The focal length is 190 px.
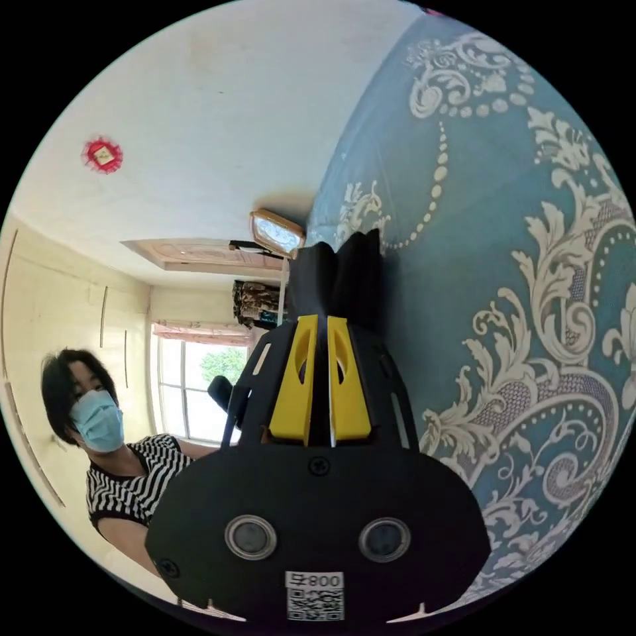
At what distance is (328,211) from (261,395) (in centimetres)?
60.1

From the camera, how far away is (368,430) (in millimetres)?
60

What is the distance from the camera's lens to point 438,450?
125mm

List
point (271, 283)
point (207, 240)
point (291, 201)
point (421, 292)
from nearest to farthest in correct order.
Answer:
1. point (421, 292)
2. point (291, 201)
3. point (207, 240)
4. point (271, 283)

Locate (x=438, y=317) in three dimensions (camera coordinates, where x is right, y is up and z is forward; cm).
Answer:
(10.9, 0.6, 15.1)

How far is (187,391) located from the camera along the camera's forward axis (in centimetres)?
294.8

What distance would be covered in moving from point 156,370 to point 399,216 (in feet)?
14.078

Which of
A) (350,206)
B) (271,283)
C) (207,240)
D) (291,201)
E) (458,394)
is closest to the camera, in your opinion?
(458,394)

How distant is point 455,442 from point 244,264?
226.6 centimetres

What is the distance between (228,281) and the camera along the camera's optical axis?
2.476 m

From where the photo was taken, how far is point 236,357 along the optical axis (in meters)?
3.154

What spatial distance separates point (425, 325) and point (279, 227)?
976 mm

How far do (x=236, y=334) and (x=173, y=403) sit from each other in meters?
2.109

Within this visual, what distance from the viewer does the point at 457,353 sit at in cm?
12.7

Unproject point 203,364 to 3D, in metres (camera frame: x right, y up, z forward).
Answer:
(-2.174, -0.764, 3.024)

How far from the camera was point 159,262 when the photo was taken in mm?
1723

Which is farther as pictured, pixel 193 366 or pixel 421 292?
pixel 193 366

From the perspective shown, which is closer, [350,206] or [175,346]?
[350,206]

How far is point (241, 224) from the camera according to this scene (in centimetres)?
102.6

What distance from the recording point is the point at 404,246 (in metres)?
0.202

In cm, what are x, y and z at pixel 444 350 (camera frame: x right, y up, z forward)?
(11.0, -2.4, 14.1)

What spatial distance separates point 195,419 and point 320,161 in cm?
431.6

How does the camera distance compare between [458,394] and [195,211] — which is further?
[195,211]
